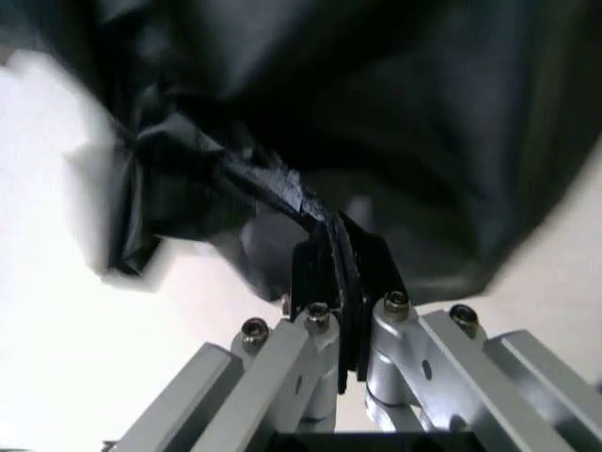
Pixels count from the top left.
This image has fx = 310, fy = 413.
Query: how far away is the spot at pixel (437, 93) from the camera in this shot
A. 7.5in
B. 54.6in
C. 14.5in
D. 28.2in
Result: A
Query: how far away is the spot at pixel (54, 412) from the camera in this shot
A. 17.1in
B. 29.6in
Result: A
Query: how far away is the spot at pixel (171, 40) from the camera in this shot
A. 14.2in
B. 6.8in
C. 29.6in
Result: B
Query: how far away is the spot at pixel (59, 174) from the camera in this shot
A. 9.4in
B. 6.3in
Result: A
